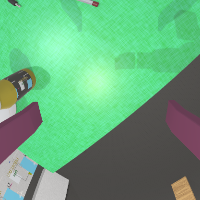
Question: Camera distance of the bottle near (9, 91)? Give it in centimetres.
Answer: The bottle near (9, 91) sits about 18.8 cm away.

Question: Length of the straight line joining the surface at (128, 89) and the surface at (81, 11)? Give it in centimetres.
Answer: Approximately 16.4 cm.

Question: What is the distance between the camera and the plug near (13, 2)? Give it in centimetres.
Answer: Around 19.4 cm.

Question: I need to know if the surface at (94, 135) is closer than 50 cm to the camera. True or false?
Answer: True.

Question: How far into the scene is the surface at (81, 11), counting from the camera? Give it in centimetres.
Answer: The surface at (81, 11) sits about 21.0 cm away.

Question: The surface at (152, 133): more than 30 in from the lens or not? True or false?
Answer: True.

